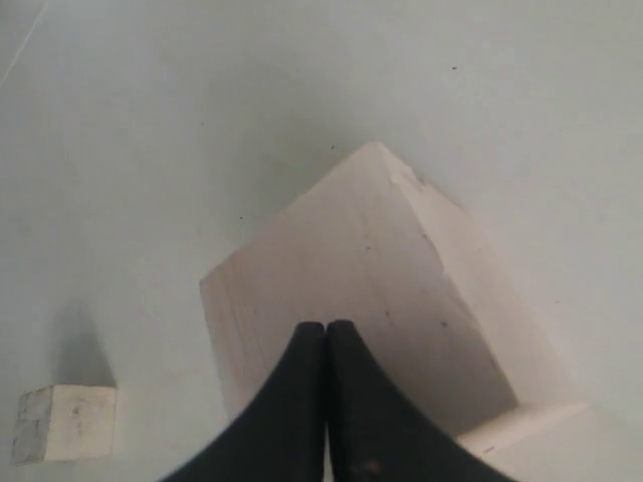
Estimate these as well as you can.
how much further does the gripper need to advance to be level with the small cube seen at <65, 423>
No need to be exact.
13 centimetres
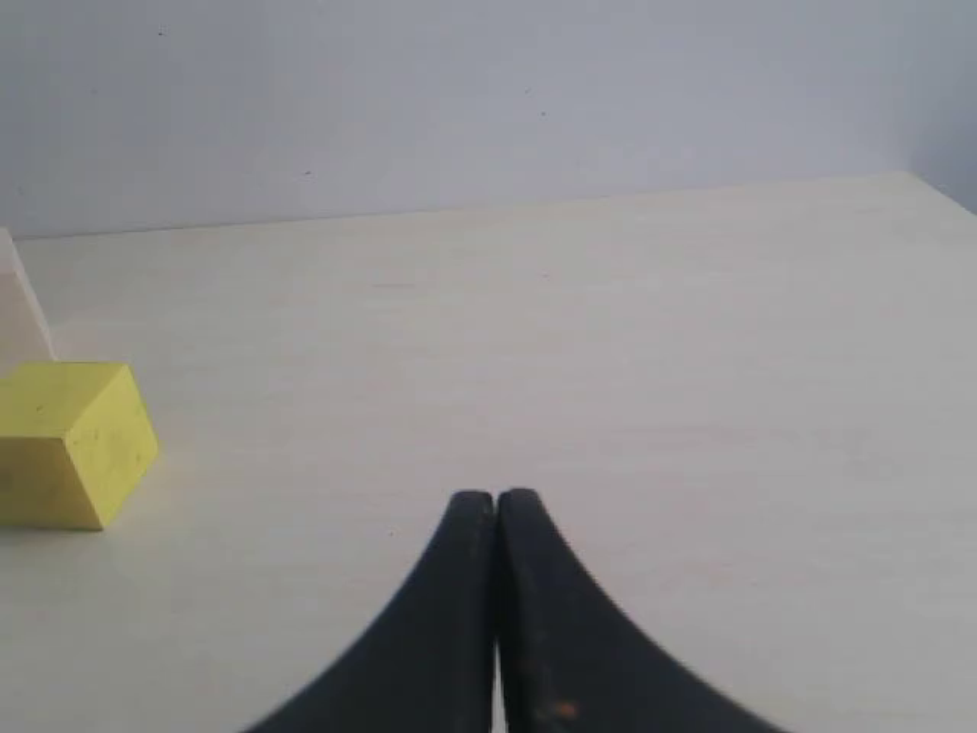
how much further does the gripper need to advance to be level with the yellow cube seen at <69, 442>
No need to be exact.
21 centimetres
